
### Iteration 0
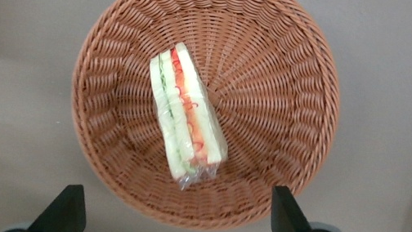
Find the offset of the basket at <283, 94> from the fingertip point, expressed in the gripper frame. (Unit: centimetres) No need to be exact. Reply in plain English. The TCP reaches the basket at <283, 94> after a tool-frame translation of 11 centimetres to the right, 1 centimetre up and 22 centimetres forward.
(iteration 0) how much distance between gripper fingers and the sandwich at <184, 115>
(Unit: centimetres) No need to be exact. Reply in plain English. Distance from the claw tips to the sandwich at <184, 115> is estimated at 14 centimetres.

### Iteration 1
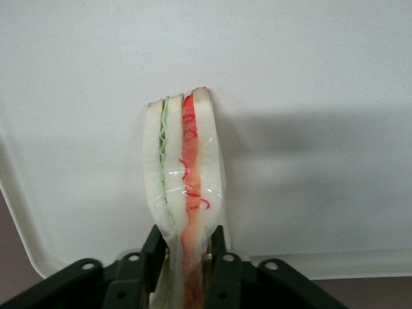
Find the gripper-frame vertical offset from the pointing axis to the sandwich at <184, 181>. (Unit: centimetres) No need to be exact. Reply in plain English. In the gripper frame, the vertical correction needed to align with the sandwich at <184, 181> is 4 centimetres up.
